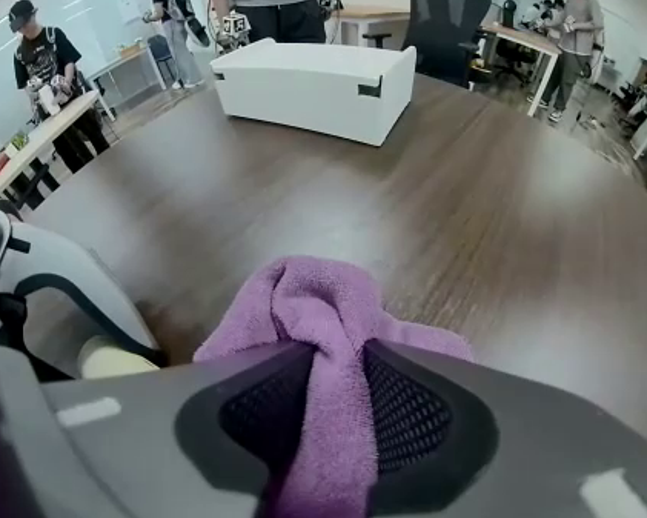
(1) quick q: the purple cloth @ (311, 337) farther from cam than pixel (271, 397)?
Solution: yes
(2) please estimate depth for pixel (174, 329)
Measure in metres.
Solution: It's roughly 0.152 m from the lens.
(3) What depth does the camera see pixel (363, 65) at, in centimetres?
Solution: I'd estimate 19.1 cm.
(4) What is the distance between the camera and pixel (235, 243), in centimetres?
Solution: 18.4 cm or so.
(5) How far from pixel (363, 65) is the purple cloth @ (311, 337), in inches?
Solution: They're about 10.1 in apart.
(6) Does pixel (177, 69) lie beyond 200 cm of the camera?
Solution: yes
